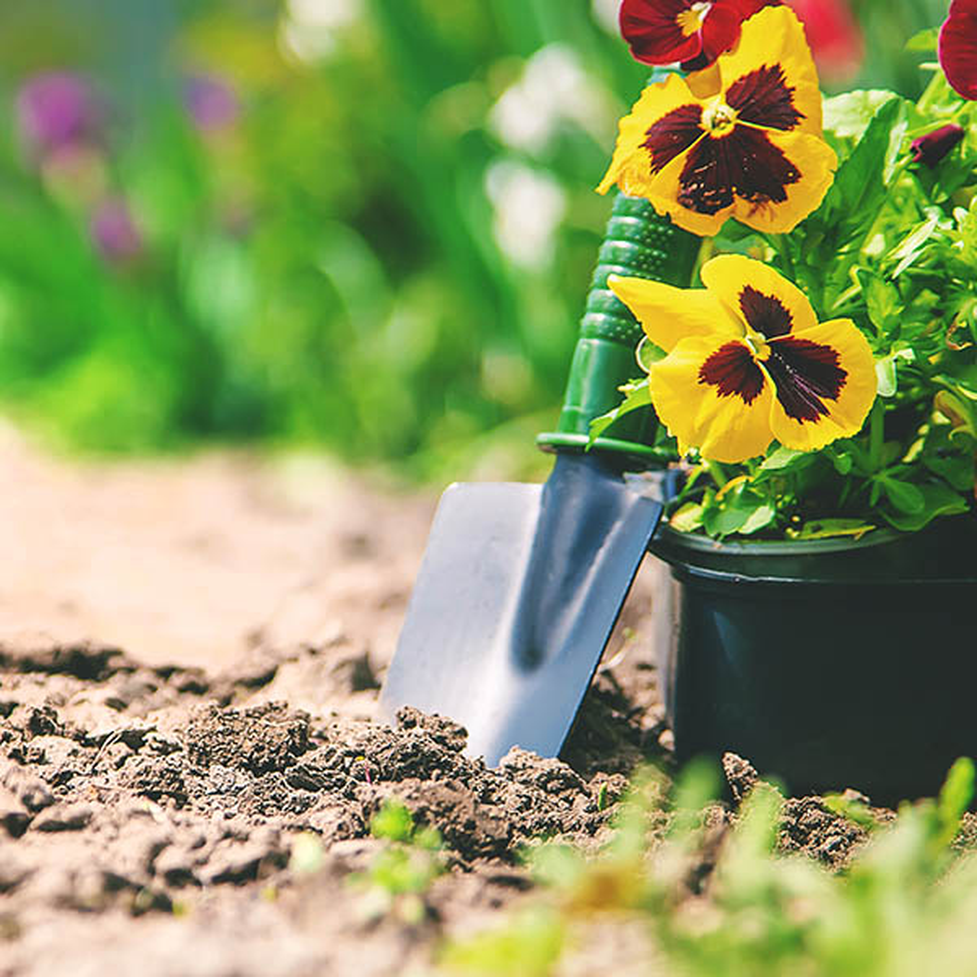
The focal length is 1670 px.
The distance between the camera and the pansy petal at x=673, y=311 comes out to 0.462 m.
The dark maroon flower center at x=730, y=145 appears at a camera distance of 0.468 m.
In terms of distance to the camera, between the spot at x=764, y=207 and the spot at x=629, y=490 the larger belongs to the spot at x=629, y=490.
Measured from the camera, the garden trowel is 0.555 m away.
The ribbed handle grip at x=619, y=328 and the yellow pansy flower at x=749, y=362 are 0.083 m apart.
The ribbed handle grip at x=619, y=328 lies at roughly 0.534 m from the camera.
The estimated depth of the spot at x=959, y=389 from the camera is 0.463 m.
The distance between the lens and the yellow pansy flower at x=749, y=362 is 0.459 m.
